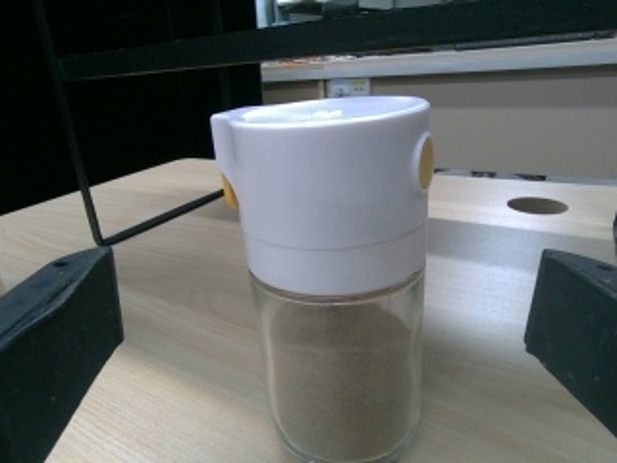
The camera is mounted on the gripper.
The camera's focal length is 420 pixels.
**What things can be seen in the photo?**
A white-topped glass jar of powder, a wooden table, a black metal frame and dark gripper fingers.

**Compared with pixel (x=313, y=143), is pixel (x=267, y=257) closer to the camera?**
No.

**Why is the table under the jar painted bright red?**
The table isn't red; it has a light wood-coloured surface.

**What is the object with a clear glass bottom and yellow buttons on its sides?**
It looks like a seasoning shaker with powder inside.

